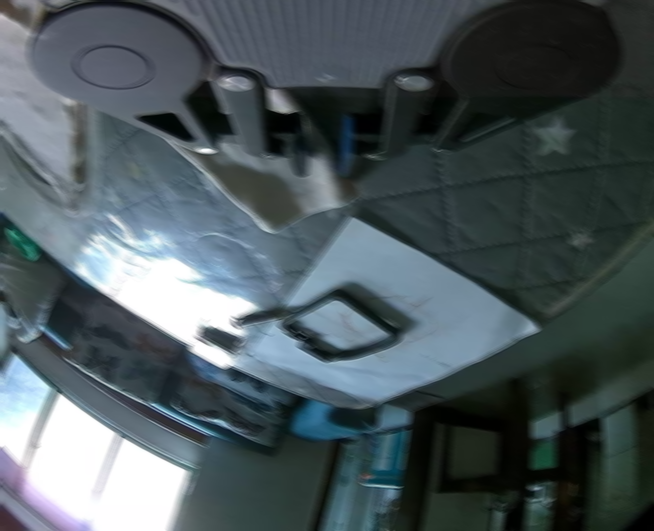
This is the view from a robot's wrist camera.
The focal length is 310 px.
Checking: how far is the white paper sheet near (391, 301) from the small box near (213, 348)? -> approximately 27.5 cm
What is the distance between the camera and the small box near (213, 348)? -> approximately 39.2 cm
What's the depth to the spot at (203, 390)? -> approximately 139.8 cm
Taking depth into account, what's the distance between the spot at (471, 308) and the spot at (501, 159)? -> approximately 13.7 cm
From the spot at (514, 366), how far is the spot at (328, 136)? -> approximately 204.5 cm
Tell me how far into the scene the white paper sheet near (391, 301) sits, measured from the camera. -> approximately 24.9 cm
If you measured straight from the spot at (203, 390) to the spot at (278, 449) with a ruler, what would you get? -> approximately 59.0 cm
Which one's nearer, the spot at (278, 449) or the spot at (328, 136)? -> the spot at (328, 136)
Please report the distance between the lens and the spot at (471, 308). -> approximately 23.3 cm
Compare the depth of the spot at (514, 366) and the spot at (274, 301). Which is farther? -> the spot at (514, 366)
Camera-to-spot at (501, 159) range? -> approximately 14.6 cm
